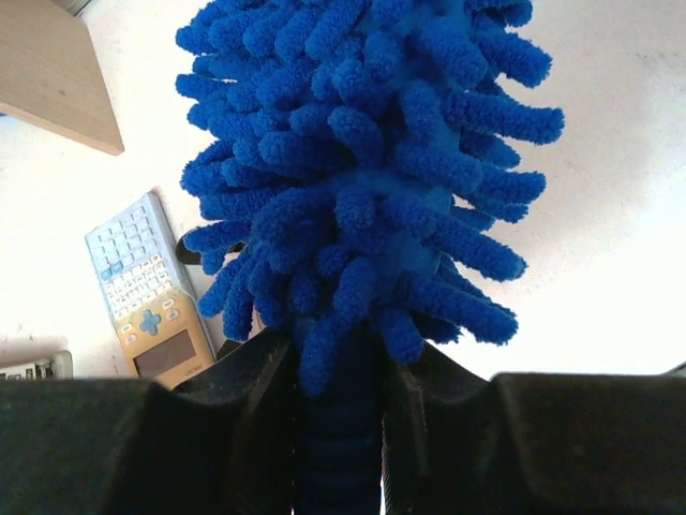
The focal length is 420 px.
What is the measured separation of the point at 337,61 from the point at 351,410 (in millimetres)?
82

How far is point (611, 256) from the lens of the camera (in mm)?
257

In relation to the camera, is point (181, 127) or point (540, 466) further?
point (181, 127)

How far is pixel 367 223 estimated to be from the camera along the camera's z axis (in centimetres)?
9.1

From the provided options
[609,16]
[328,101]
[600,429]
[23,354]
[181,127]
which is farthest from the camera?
[23,354]

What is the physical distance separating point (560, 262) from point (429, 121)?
215 millimetres

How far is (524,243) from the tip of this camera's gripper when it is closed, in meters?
0.175

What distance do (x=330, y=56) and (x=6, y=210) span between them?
0.480 metres

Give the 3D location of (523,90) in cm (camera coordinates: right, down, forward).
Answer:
(12.1, -11.2, 28.1)

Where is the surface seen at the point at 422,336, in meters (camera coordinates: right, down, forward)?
(0.020, 0.020, 0.106)

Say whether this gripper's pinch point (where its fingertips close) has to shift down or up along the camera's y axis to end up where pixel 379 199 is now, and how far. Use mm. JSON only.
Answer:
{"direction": "up", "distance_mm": 31}

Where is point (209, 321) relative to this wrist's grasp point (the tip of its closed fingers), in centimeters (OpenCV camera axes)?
(-10.6, 3.4, 19.0)

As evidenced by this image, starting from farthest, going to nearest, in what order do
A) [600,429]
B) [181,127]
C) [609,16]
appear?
[181,127] → [609,16] → [600,429]

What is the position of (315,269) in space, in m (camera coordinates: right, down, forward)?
(-0.007, 0.003, 0.101)

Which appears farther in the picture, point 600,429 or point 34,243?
point 34,243

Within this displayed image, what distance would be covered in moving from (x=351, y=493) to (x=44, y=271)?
1.386 ft

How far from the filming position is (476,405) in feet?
0.138

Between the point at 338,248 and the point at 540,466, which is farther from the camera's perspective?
the point at 338,248

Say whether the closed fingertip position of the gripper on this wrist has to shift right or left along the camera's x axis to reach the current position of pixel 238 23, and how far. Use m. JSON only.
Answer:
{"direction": "left", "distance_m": 0.024}

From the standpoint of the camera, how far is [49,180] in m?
0.414

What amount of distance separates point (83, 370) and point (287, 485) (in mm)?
365

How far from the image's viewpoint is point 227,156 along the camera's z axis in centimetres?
11.0

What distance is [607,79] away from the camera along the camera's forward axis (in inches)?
10.48

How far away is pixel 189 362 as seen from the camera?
0.329m

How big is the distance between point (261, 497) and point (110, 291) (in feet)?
1.119

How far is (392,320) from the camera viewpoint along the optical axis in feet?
0.321

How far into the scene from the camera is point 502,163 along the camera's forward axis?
0.112 meters
